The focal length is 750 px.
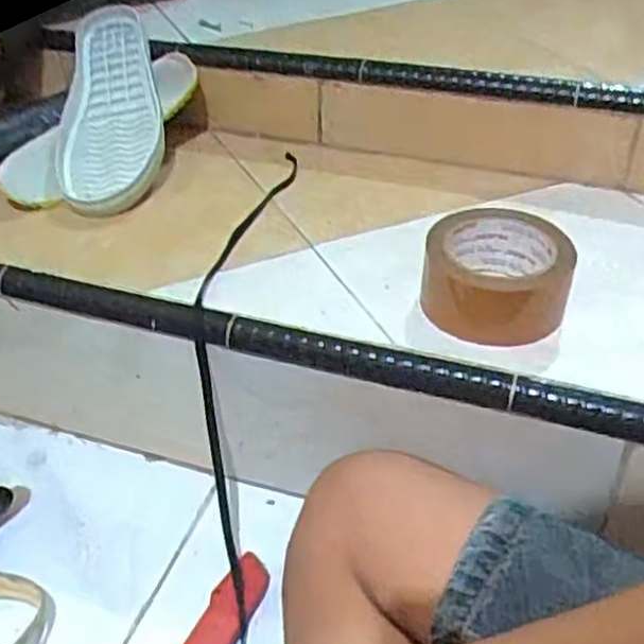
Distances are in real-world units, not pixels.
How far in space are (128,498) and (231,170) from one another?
308mm

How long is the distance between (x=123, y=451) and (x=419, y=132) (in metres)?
0.39

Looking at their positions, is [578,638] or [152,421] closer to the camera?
[578,638]

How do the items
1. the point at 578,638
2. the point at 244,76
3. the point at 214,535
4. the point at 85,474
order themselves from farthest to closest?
the point at 244,76 → the point at 85,474 → the point at 214,535 → the point at 578,638

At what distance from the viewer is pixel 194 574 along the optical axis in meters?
0.56

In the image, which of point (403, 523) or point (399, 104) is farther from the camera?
point (399, 104)

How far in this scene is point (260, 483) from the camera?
61.1 cm

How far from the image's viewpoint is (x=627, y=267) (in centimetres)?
59.2

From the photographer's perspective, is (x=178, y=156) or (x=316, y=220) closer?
(x=316, y=220)

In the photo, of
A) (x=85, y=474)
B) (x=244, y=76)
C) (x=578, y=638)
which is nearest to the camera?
(x=578, y=638)

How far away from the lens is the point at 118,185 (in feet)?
2.15

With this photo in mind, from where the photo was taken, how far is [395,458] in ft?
1.62

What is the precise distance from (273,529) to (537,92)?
442 millimetres

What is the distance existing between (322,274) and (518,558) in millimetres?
252

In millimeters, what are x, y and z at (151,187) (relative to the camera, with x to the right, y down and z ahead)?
(-150, -119, 665)

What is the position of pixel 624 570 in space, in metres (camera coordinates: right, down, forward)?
(0.167, 0.137, 0.416)

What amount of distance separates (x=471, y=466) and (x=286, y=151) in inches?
14.70

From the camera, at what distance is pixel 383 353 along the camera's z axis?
1.685ft

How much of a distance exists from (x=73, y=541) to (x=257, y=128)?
0.41 meters

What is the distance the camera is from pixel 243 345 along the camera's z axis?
541mm

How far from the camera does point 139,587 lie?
564 millimetres

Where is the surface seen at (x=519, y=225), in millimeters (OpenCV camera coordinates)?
(146, -72, 553)

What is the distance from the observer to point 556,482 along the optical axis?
49.7cm
